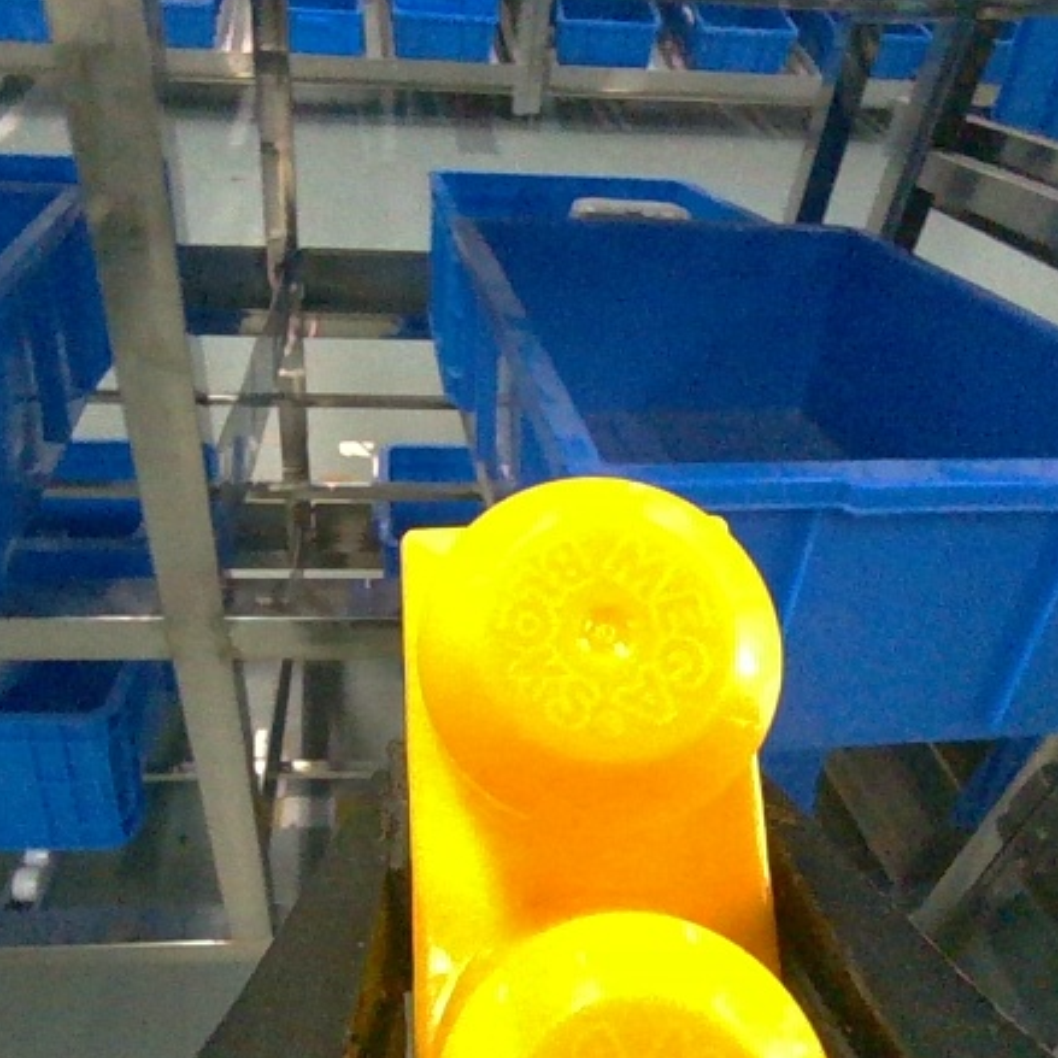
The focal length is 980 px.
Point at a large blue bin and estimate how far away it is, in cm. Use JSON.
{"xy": [977, 509], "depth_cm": 42.2}
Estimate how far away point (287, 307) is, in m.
1.19
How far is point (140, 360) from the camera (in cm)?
49.3
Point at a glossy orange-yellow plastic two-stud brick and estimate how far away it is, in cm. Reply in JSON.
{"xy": [603, 1003], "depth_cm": 6.4}
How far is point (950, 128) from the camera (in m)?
1.12
